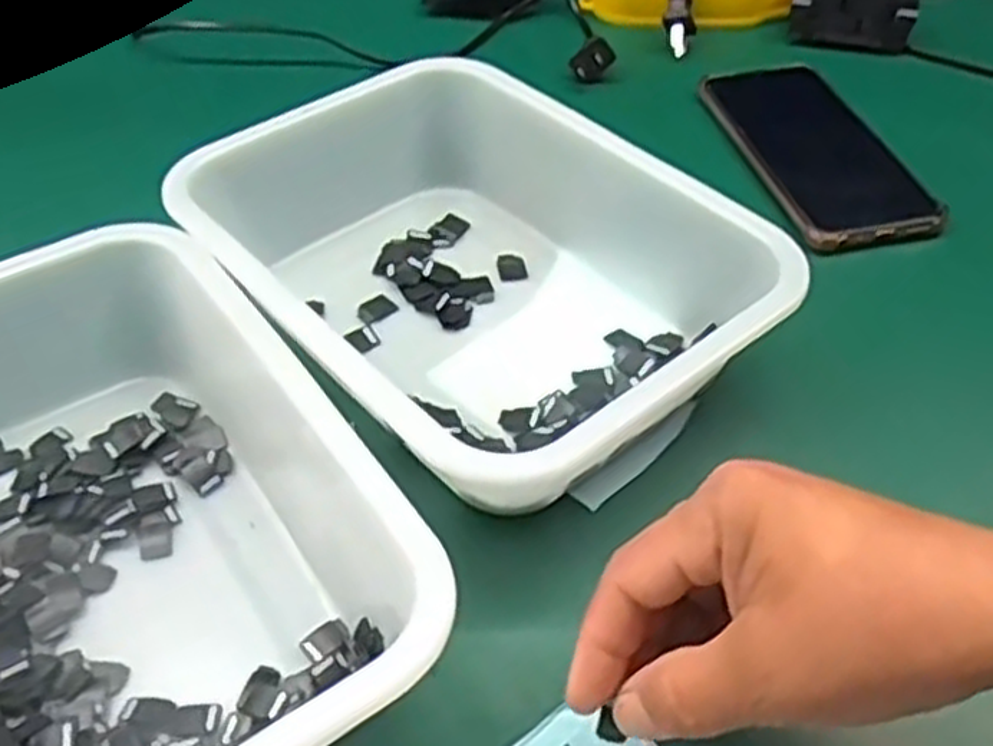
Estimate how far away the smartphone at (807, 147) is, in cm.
54.1
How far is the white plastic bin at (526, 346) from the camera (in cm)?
43.4
